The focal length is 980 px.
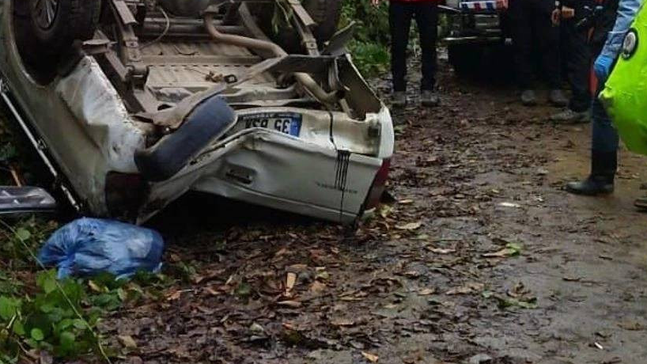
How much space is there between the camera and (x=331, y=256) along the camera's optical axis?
5077 mm

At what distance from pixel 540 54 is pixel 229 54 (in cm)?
415

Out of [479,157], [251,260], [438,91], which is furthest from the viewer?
[438,91]

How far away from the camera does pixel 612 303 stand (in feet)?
14.9

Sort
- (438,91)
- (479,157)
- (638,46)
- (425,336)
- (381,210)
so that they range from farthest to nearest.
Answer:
(438,91) > (479,157) > (381,210) > (425,336) > (638,46)

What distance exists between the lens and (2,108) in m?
6.15

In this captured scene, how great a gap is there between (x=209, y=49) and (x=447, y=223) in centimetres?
181

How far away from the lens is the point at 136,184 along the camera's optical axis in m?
4.78

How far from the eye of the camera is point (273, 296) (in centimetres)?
454

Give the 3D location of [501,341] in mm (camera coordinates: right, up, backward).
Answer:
(734, -660, -4080)

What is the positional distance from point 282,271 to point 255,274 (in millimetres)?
135

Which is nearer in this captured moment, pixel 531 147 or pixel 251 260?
pixel 251 260

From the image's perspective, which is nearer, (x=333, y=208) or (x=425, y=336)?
(x=425, y=336)

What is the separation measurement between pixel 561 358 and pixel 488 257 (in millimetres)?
1248

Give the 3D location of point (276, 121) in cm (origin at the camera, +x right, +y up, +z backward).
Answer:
(-24, 31, -508)

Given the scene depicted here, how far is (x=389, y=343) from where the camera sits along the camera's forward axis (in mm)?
4029

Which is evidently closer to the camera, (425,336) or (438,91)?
(425,336)

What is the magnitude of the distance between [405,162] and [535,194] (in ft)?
3.80

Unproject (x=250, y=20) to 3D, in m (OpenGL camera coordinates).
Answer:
(-0.47, 1.03, -6.28)

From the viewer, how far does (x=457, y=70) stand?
10.7 m

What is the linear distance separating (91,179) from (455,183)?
2725 mm

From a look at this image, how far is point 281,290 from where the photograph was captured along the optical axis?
4.61m

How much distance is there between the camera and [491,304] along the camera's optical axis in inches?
177
